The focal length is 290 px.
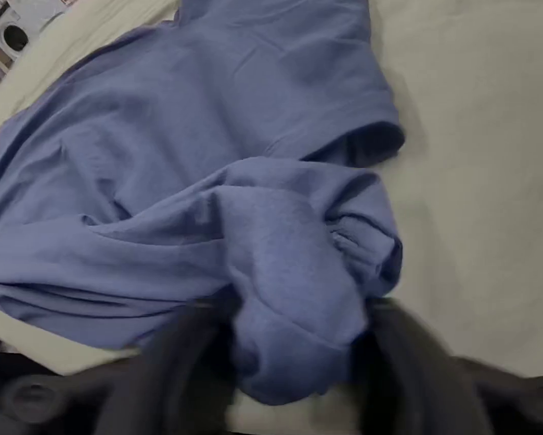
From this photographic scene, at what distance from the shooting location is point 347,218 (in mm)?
109

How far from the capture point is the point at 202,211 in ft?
0.38

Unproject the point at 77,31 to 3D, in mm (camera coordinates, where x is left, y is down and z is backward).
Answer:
(442, -381, -457)

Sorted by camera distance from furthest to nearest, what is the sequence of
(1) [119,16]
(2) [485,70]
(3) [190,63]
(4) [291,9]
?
(1) [119,16] > (3) [190,63] > (4) [291,9] > (2) [485,70]

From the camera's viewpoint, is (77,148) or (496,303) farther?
(77,148)

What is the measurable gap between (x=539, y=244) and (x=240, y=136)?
0.511ft

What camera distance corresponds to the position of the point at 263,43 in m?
0.17

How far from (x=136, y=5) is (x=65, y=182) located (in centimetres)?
36.4

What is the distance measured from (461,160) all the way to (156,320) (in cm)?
16.1

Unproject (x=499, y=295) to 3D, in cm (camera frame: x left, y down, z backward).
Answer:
(-9.3, 3.7, -9.4)

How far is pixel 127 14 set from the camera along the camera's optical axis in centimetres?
35.8

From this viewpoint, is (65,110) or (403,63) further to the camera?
(65,110)

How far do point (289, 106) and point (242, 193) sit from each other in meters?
0.06

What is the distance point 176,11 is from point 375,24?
23.9cm

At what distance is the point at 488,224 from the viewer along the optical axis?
105mm

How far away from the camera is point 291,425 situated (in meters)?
0.10

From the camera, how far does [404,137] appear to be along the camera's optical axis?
5.01 inches

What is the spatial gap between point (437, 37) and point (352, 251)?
158 millimetres

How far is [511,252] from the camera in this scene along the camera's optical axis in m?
0.10

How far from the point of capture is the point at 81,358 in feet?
0.47

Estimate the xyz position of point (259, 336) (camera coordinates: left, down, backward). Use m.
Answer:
(0.004, 0.034, -0.078)

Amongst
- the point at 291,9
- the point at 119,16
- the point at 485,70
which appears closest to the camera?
the point at 485,70

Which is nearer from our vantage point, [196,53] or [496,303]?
[496,303]
